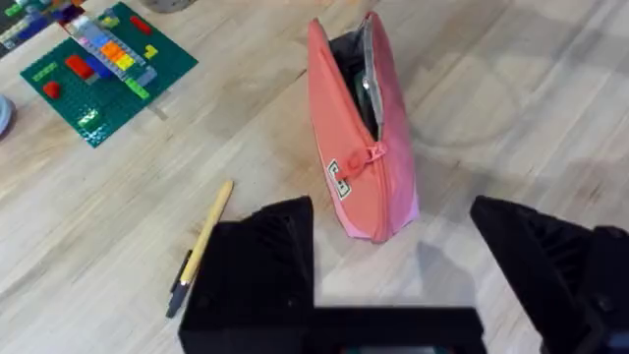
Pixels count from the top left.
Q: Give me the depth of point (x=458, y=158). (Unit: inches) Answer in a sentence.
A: I'd estimate 15.4 in.
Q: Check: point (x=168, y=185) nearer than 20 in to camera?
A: Yep.
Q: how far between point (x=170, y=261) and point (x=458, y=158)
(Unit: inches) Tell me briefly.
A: Roughly 12.7 in.
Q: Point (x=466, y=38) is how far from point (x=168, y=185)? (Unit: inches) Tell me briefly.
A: ~15.9 in
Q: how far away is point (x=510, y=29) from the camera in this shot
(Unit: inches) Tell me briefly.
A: 18.0 in or so.
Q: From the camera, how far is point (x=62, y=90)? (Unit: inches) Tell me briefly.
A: Maybe 17.2 in.
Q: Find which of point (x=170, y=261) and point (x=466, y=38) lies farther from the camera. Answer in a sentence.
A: Point (x=466, y=38) is more distant.
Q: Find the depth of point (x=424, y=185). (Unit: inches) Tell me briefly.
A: Approximately 15.0 in.
